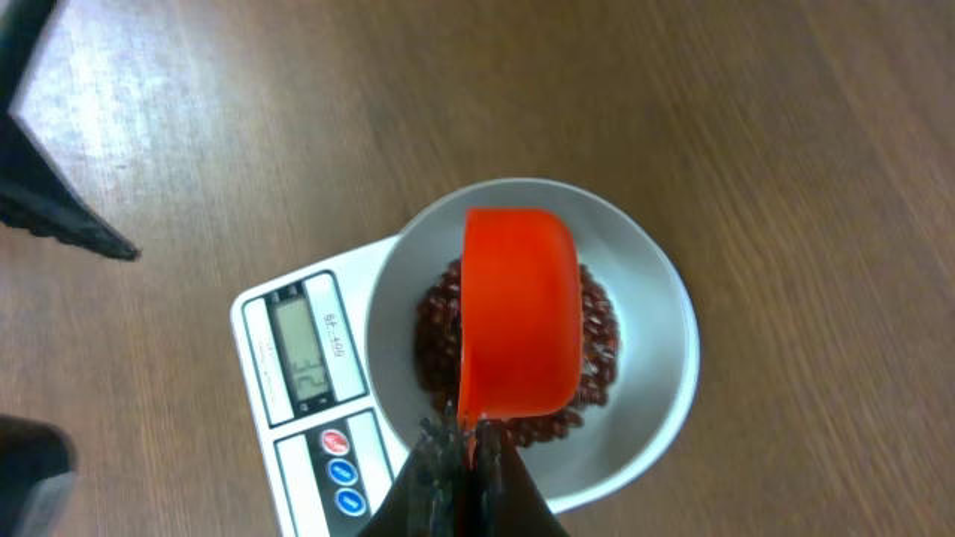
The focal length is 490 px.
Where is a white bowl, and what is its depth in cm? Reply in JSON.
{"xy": [585, 464], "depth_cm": 18.4}
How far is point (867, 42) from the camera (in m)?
0.296
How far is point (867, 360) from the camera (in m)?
0.255
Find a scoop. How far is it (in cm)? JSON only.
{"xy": [523, 333], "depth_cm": 10.5}
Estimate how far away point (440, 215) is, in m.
0.196
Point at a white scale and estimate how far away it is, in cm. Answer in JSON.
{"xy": [333, 449], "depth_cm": 23.7}
